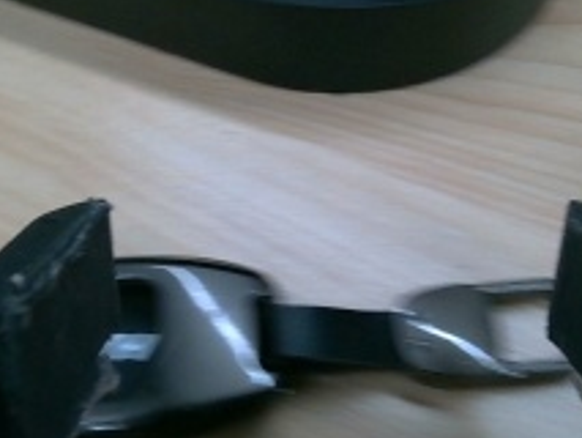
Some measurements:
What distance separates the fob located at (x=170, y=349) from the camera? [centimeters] ~11.5 centimeters
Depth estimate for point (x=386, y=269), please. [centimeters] ~14.0 centimeters
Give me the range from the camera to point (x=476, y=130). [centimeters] ~16.1 centimeters
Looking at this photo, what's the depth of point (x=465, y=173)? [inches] ~6.0 inches
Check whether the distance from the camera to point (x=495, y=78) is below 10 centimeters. no
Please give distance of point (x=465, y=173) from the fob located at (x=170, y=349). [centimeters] ~8.7 centimeters
